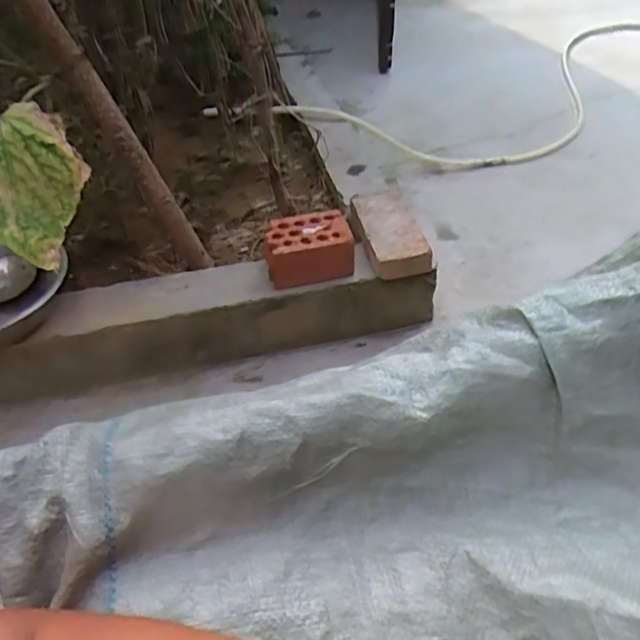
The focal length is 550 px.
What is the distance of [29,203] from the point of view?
2.316 feet

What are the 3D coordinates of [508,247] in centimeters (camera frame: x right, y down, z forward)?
(46.4, -17.9, 135.8)

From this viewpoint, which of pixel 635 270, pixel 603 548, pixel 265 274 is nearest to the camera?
pixel 603 548

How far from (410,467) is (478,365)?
0.291ft

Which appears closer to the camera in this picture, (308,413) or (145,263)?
(308,413)

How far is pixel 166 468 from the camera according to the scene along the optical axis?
342mm

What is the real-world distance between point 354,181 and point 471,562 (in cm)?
105.7

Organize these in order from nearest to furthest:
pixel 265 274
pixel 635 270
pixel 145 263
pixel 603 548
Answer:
pixel 603 548
pixel 635 270
pixel 265 274
pixel 145 263

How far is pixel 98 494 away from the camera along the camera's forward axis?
1.106 feet

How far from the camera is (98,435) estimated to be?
36.1 cm

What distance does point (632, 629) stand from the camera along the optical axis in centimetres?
32.3

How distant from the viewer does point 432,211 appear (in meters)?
1.454

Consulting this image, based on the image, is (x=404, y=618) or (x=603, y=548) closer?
(x=404, y=618)

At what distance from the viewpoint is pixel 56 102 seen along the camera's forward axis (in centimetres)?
87.3

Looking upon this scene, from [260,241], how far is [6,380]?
0.537 metres

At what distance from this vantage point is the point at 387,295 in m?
1.053

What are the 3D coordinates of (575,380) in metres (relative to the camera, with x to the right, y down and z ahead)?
(0.177, 0.042, 0.382)

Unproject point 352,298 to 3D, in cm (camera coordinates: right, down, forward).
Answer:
(6.2, -4.1, 103.7)

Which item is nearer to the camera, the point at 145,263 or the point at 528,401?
the point at 528,401

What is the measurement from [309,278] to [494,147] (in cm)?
95.6

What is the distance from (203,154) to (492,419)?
1.167m

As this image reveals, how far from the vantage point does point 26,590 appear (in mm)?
337

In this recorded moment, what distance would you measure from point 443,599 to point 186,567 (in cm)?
16.4
